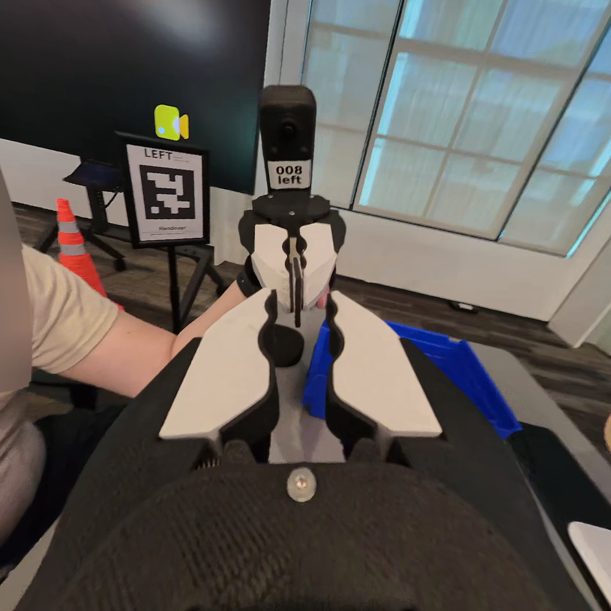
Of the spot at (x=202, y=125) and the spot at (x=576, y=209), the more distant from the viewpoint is the spot at (x=576, y=209).
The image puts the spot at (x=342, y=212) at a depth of 2.70 m.
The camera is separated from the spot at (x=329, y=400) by 0.07 m.
